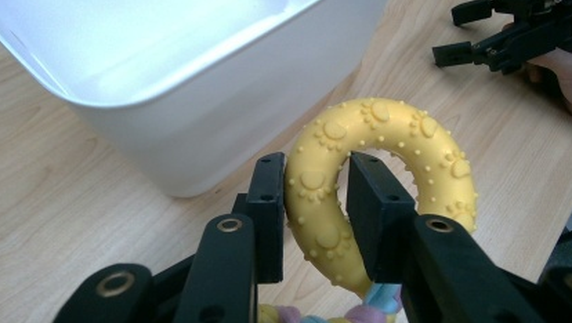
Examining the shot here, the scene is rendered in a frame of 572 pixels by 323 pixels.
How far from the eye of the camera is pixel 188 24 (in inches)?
12.51

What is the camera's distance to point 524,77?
1.142 feet

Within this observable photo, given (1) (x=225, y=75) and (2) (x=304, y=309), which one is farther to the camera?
(2) (x=304, y=309)

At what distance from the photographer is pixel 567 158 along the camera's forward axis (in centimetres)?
30.6

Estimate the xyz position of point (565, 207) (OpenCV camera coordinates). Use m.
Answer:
(0.266, 0.044, 0.282)

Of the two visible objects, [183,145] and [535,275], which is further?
[535,275]

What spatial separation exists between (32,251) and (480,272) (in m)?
0.29

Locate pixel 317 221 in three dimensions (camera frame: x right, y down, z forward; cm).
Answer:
(0.9, 1.7, 8.6)

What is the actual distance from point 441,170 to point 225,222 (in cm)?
6.4

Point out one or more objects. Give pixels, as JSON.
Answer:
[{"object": "yellow studded ring", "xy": [312, 181]}, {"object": "braided pastel rope", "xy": [335, 322]}]

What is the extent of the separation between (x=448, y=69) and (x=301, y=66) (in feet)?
0.76

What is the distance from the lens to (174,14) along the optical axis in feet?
1.00

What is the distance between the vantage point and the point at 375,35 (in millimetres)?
354

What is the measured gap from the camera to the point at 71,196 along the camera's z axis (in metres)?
0.25

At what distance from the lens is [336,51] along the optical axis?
22.9 centimetres

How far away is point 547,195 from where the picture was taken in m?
0.29

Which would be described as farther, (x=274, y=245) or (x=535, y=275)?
(x=535, y=275)
